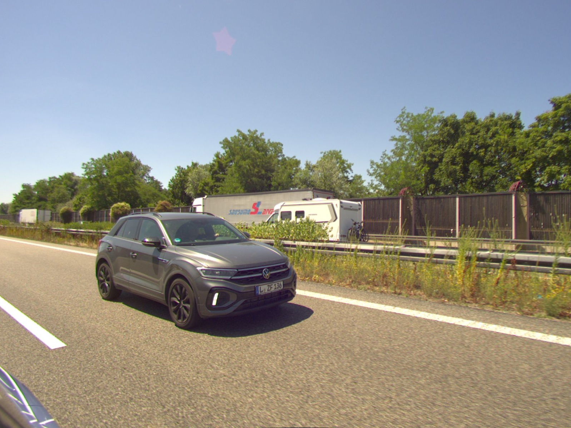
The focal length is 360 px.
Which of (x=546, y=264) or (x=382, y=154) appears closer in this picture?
(x=546, y=264)

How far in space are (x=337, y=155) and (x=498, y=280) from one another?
4490cm

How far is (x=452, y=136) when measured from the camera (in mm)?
28557

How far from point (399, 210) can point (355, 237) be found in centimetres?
1011

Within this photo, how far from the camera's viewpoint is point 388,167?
3140 centimetres

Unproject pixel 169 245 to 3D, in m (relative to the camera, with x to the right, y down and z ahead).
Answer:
(-2.45, 0.66, 7.65)

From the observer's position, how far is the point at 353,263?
8429 mm

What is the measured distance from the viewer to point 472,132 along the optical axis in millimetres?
27326

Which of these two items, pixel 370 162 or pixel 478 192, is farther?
pixel 370 162

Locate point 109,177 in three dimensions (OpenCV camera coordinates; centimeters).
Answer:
(-3771, -772, 7802)

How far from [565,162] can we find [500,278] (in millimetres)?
25295

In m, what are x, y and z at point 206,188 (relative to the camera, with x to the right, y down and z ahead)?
(-11.20, -3.56, 50.91)

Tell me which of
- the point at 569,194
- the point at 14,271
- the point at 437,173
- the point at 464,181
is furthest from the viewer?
the point at 437,173

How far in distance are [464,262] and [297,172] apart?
3955cm

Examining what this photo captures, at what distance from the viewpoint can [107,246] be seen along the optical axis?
6.97m

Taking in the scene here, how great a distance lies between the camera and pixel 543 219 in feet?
75.9

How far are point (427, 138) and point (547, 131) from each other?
8.31 meters

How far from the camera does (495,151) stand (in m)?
25.4

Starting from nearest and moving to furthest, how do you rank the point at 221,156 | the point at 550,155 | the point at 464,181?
the point at 550,155
the point at 464,181
the point at 221,156

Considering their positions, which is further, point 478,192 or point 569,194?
point 478,192

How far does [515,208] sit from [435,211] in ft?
19.4

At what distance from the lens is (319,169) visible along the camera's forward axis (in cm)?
4374

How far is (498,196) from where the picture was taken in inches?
943
